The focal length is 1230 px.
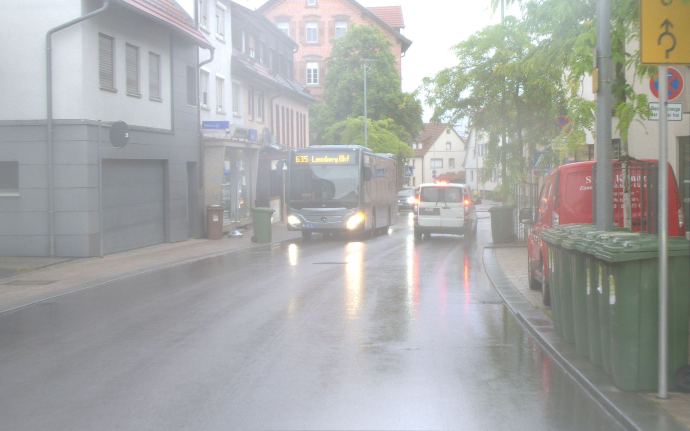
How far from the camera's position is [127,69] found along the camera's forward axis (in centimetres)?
2921

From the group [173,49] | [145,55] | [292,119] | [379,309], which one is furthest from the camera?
[292,119]

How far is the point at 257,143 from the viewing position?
4436 centimetres

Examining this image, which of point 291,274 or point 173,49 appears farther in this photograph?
point 173,49

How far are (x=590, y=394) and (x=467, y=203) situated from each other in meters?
29.9

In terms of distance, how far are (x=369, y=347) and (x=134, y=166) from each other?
18842mm

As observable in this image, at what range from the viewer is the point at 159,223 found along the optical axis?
106 ft

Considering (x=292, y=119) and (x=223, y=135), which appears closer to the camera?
(x=223, y=135)

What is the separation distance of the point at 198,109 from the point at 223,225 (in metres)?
4.01

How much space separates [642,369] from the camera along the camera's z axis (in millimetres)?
8615

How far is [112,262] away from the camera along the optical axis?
25244 millimetres

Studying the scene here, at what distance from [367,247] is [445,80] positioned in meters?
5.31

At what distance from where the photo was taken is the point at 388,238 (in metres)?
39.4

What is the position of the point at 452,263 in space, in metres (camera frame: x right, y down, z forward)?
(3.49, 1.65, 39.21)

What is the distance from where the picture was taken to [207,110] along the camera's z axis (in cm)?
3824

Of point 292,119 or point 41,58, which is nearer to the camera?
point 41,58

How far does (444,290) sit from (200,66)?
34.1 ft

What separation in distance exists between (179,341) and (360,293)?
5936 mm

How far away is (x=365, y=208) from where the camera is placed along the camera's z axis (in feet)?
128

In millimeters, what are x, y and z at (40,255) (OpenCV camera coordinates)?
(-6540, 950, 26660)

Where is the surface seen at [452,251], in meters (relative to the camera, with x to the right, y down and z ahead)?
(3.49, 1.28, 39.11)

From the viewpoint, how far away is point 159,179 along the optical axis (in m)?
32.4

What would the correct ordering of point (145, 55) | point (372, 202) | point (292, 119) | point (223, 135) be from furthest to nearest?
point (292, 119) → point (223, 135) → point (372, 202) → point (145, 55)
